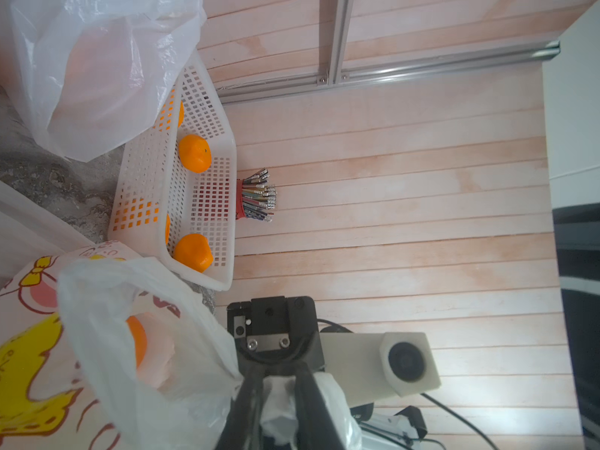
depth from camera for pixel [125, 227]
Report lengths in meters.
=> About 0.30m
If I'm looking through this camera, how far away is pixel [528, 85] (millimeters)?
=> About 730mm
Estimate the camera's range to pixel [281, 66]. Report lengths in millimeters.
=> About 668mm
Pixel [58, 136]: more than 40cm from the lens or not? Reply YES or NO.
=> NO
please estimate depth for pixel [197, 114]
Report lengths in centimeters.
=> About 50cm
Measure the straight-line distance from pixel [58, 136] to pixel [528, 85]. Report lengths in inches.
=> About 40in
